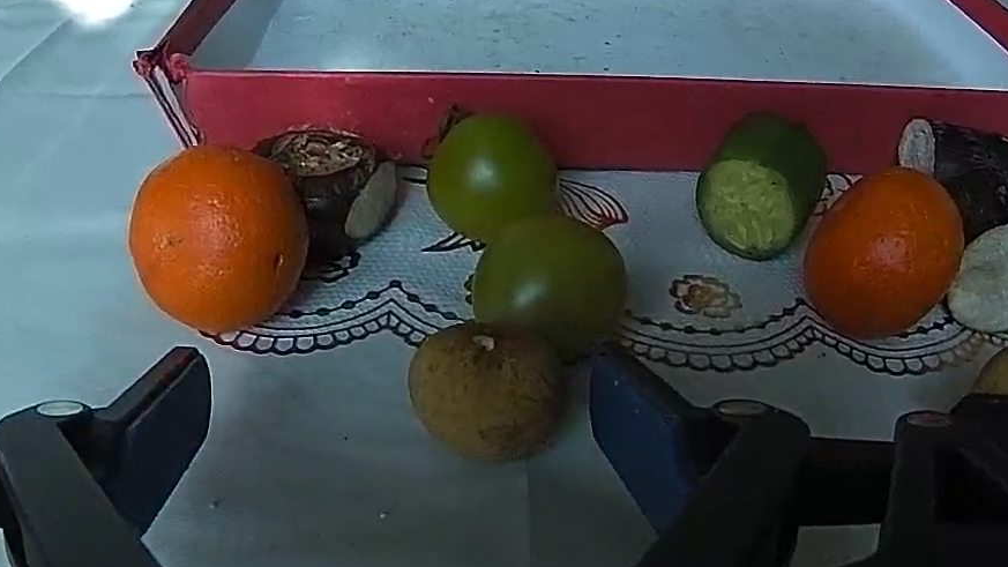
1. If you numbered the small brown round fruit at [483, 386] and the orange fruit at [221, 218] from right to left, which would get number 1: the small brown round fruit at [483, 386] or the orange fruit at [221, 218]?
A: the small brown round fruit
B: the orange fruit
A
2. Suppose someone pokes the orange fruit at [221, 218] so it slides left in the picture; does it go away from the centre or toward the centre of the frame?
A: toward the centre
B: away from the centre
B
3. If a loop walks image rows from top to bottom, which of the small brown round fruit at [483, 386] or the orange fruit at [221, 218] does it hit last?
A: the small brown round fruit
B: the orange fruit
A
